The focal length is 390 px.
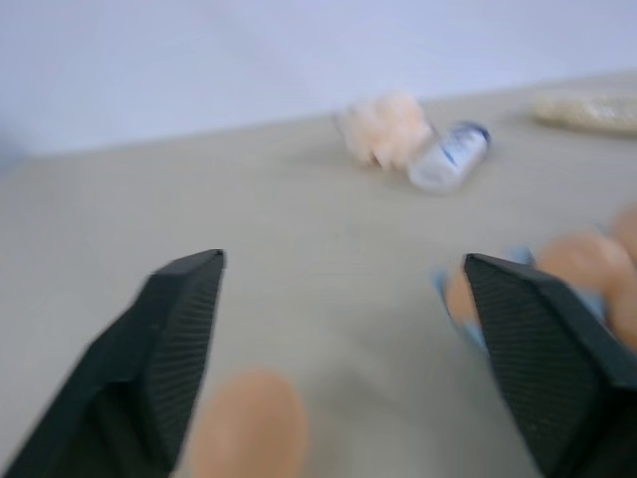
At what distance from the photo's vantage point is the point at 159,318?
0.07m

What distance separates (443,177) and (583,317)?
312 millimetres

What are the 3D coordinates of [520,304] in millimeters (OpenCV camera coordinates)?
(39, 12, 76)

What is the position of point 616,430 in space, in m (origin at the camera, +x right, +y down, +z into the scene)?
(0.044, 0.028, 0.058)

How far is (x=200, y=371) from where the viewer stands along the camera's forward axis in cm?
8.1

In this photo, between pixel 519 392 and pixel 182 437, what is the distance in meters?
0.07

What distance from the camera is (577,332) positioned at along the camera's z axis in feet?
0.20

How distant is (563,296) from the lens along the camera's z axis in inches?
2.73

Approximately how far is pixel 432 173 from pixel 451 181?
0.061 feet

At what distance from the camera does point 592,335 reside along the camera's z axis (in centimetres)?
6.2

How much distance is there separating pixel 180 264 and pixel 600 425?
0.08 m

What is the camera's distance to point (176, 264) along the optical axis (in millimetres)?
85

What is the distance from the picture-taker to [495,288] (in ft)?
0.29

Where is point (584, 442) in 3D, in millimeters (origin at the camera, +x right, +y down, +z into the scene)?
(42, 32, 61)

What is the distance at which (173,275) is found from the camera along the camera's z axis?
76 millimetres

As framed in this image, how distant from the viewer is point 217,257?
0.10m
